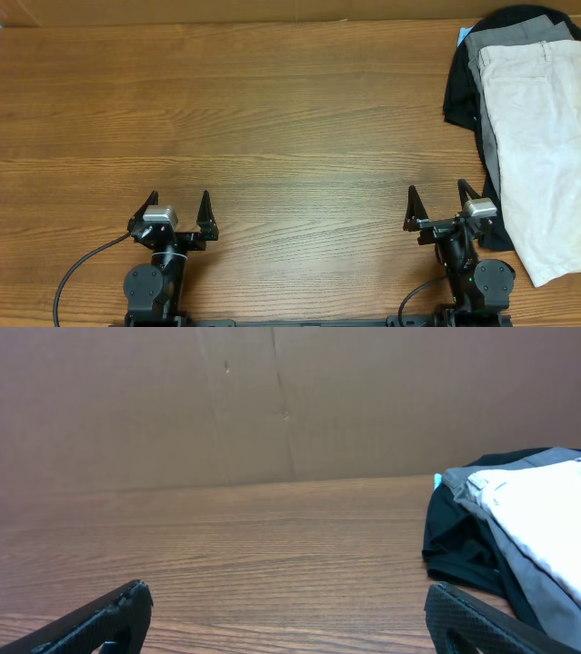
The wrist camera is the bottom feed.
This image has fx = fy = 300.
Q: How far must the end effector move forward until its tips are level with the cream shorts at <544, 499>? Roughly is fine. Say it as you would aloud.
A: twenty-three centimetres
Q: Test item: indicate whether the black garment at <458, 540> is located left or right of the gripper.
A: right
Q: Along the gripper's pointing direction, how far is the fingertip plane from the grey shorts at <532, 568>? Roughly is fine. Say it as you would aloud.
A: sixteen centimetres
